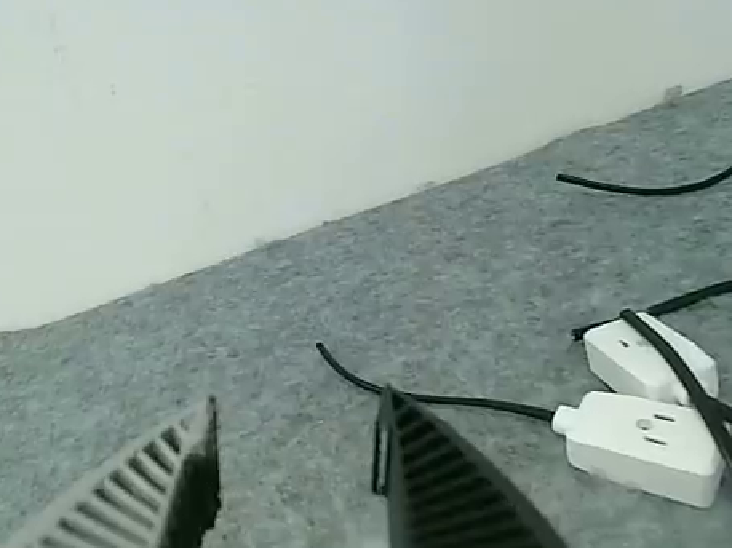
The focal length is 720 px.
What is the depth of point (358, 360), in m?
0.363
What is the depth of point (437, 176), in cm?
50.1
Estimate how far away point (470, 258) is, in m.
0.416
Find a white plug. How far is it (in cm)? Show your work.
Location: (641, 443)
Edges: (626, 486), (650, 402)
Apparent size = sqrt((650 - 626)^2 + (486 - 402)^2) = 87 px
Real size ≈ 3.3 cm
Distance from the camera = focal length * real size / apparent size = 720 * 3.3 / 87 = 27.3 cm
